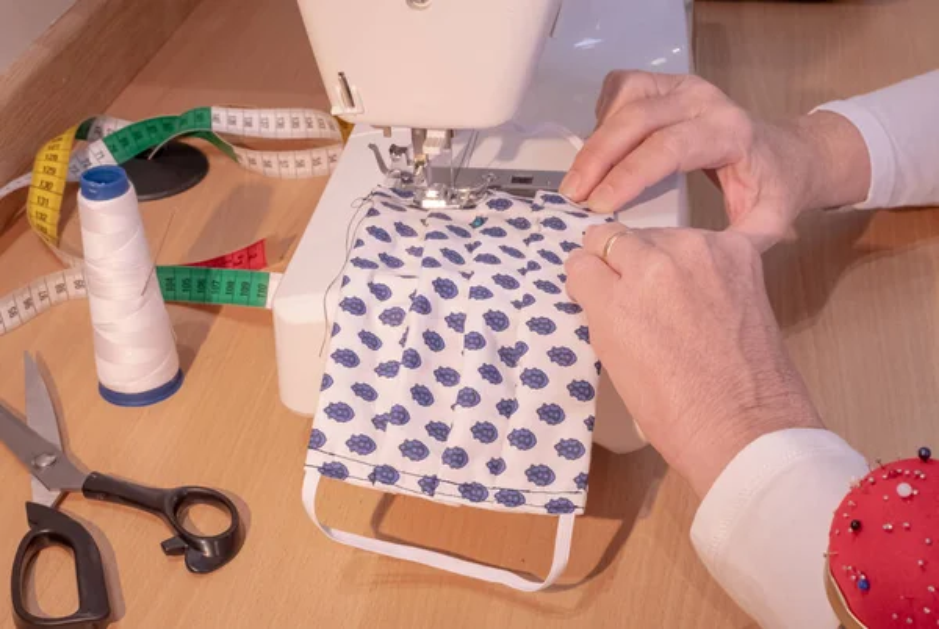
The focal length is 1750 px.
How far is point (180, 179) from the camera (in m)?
1.170
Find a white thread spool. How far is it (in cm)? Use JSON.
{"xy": [122, 294], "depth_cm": 96.9}
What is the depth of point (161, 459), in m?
0.971
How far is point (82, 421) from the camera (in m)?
0.994
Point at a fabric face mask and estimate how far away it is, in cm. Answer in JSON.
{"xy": [460, 368], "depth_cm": 90.7}
